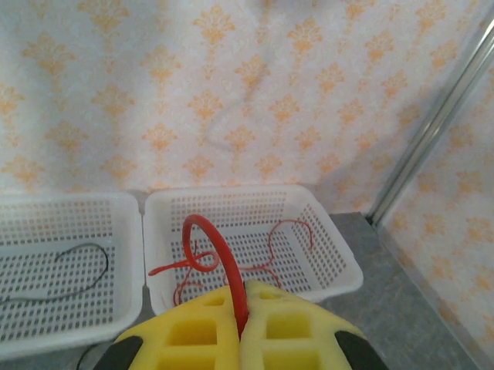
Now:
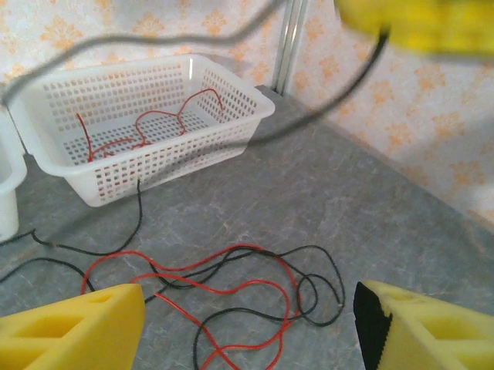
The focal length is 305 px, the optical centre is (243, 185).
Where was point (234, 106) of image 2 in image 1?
[324, 253]
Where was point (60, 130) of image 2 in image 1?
[172, 231]
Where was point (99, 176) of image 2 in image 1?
hidden
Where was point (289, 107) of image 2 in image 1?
[380, 249]
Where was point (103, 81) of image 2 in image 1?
[218, 199]
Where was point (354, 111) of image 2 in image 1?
[450, 279]
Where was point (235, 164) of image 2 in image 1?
hidden
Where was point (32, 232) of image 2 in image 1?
hidden
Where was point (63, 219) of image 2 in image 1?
hidden
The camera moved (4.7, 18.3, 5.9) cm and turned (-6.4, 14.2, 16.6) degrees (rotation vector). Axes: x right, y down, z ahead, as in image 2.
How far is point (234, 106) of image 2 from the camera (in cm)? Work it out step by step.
In image 1: (324, 253)
Lens distortion: small
Corrected for the turn = (324, 253) rotated by (6.4, -14.2, -16.6) degrees = (257, 202)
Shift in y = 202 - 106 = 96 px
Pixels from centre = 202 - 185 = 17 px
Depth = (focal length × move down - pixels from centre × move ahead) / shift = (305 × 18.3 - 17 × 5.9) / 96 = (5581.5 - 100.3) / 96 = 5481.2 / 96 = 57.1 cm
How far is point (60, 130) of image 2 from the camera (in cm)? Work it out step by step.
In image 1: (172, 231)
Lens distortion: small
Corrected for the turn = (172, 231) rotated by (6.4, -14.2, -16.6) degrees = (101, 230)
Shift in y = 230 - 130 = 100 px
Pixels from centre = 230 - 185 = 45 px
Depth = (focal length × move down - pixels from centre × move ahead) / shift = (305 × 18.3 - 45 × 5.9) / 100 = (5581.5 - 265.5) / 100 = 5316 / 100 = 53.2 cm
